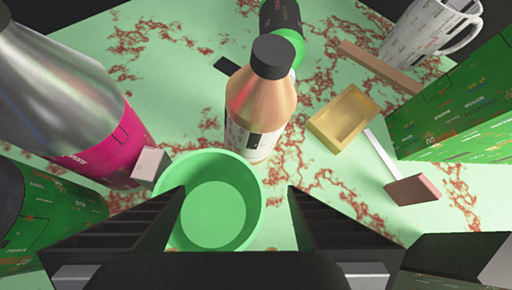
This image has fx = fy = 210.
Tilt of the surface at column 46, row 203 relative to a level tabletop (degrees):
90
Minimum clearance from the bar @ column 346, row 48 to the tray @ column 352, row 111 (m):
0.071
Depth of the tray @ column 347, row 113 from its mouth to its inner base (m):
0.009
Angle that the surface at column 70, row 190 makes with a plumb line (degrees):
0
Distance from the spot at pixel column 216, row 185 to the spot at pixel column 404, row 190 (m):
0.226
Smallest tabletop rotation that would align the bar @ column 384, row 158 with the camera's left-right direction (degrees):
66
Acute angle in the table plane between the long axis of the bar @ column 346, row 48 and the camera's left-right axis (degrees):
35
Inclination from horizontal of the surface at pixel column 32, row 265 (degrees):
90
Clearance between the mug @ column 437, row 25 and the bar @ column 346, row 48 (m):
0.012
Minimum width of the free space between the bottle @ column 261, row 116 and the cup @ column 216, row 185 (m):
0.023
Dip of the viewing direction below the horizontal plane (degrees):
64
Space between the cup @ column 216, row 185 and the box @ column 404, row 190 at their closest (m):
0.181
